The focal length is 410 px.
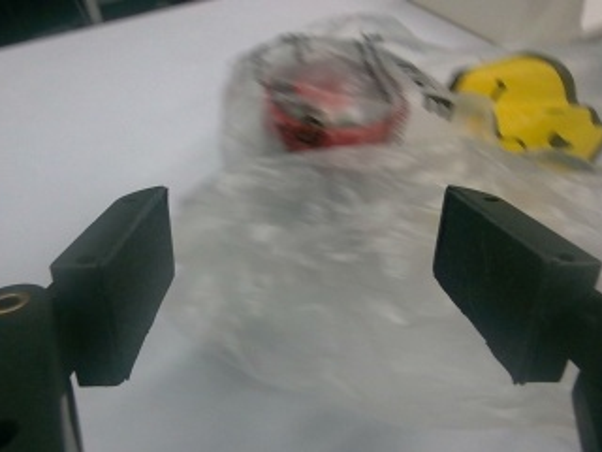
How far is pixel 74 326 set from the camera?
71mm

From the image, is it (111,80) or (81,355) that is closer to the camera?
(81,355)

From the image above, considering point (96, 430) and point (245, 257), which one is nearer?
point (96, 430)

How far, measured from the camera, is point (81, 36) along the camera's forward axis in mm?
388

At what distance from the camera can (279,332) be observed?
0.182 metres

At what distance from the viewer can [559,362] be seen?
80mm

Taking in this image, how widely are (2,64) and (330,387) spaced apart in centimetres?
38.8

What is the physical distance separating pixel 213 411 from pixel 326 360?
0.051 metres

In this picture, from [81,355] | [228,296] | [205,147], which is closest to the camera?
[81,355]

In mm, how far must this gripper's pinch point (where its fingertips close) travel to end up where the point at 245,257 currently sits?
95

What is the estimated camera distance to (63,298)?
0.070m

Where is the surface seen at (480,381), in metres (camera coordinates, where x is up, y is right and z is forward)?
(-0.066, 0.076, 0.177)

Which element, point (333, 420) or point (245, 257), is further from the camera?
point (245, 257)

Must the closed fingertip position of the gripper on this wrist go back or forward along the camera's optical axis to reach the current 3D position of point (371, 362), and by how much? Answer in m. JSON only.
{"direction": "forward", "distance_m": 0.066}

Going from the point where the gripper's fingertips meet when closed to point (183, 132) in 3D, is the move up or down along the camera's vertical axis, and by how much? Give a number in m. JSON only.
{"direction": "up", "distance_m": 0.069}

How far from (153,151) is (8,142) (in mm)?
104

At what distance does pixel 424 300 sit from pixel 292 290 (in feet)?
0.201

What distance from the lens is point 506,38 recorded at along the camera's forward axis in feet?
1.252

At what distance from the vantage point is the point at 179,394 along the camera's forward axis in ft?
0.548

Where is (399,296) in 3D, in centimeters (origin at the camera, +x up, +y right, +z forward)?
(-3.3, 4.6, 19.3)

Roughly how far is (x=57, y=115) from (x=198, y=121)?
107 millimetres

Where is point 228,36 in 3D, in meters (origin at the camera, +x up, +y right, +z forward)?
(0.185, -0.071, 0.394)

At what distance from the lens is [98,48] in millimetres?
373

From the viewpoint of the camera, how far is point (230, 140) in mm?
272

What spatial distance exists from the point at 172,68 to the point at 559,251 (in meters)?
0.347

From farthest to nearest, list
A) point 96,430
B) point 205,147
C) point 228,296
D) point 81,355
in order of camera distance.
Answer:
1. point 205,147
2. point 228,296
3. point 96,430
4. point 81,355

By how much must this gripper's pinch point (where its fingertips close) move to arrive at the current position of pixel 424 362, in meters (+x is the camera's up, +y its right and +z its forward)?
(-0.057, 0.050, 0.069)
